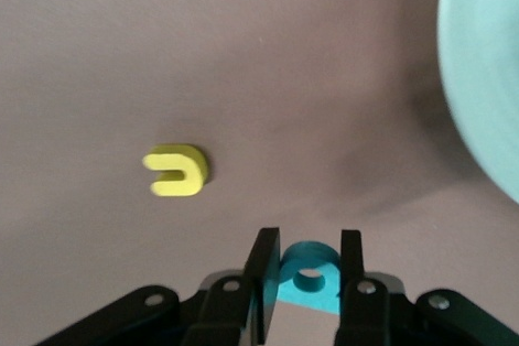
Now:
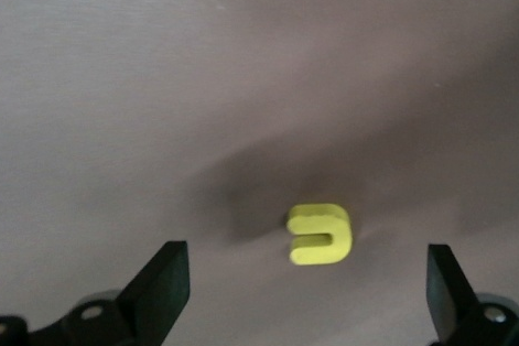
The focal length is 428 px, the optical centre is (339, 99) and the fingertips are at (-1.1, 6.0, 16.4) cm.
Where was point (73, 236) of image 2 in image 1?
out of view
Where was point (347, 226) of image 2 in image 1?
[197, 164]
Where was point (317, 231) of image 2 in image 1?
[170, 168]
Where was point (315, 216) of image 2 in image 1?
[167, 154]
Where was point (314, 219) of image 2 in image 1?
[167, 157]
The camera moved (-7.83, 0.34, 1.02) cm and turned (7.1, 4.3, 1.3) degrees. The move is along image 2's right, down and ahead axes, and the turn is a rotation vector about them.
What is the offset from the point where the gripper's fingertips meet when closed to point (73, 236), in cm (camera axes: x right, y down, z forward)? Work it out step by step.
Match in image 1: out of view, so can't triangulate
Depth: about 17.1 cm
Right of the camera: about -10.8 cm
Down from the camera: about 5.5 cm
Offset = (right, down, depth) - fingertips = (-10.8, 5.5, 17.1) - (-1.1, 6.0, 16.4) = (-9.7, -0.5, 0.7) cm
If I closed now, would that point be between the fingertips? no
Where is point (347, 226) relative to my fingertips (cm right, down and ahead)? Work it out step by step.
Match in image 1: (197, 164)
Lens distortion: small
Corrected for the turn = (197, 164) rotated by (-7.1, -4.3, -1.3) degrees = (158, 226)
Shift in x = 158 - 347 = -189 px
Pixels from centre = 158 - 339 = -181 px
Depth = (focal length * move right - pixels from centre * move ahead) / shift = (428 * (-7.83) - (-181) * 1.02) / (-189) = (-3351.24 - (-184.62)) / (-189) = -3166.62 / (-189) = 16.8 cm
Right of the camera = (x - centre x) * depth / focal length = (347 - 339) * 16.8 / 428 = 0.3 cm
Down from the camera = (y - centre y) * depth / focal length = (226 - 99) * 16.8 / 428 = 5.0 cm
Offset = (right, down, depth) - fingertips = (0.3, 5.0, 16.8) - (-1.1, 6.0, 16.4) = (1.4, -1.0, 0.4) cm
If I closed now, would that point be between the fingertips? yes
